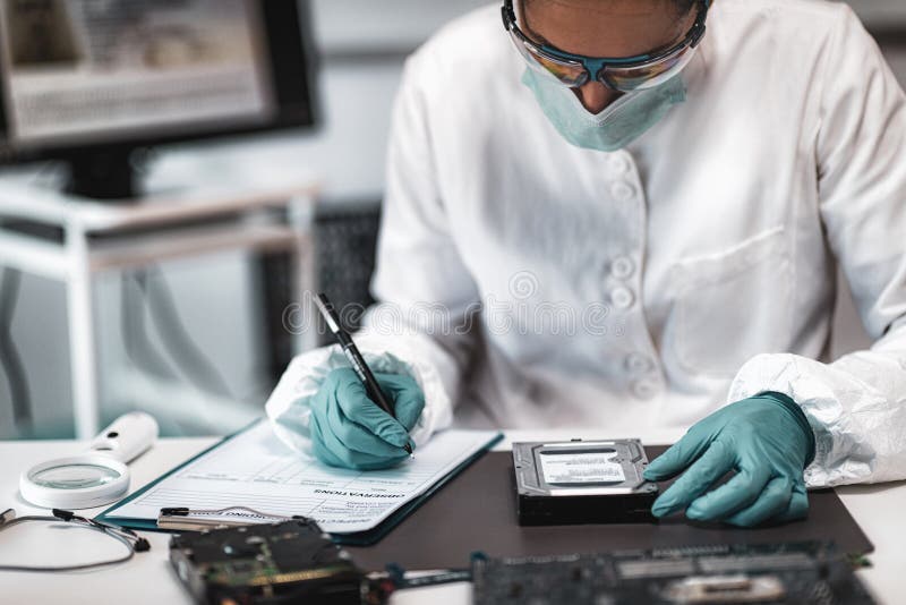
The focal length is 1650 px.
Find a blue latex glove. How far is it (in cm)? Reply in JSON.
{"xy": [746, 452], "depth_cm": 117.2}
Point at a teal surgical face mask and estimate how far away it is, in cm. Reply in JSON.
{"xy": [609, 119], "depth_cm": 136.4}
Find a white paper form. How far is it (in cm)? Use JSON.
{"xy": [304, 483], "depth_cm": 125.5}
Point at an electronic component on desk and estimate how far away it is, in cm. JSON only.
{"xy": [582, 483], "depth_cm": 117.0}
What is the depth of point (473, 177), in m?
1.55
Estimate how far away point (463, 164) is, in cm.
155.0
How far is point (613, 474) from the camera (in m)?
1.19
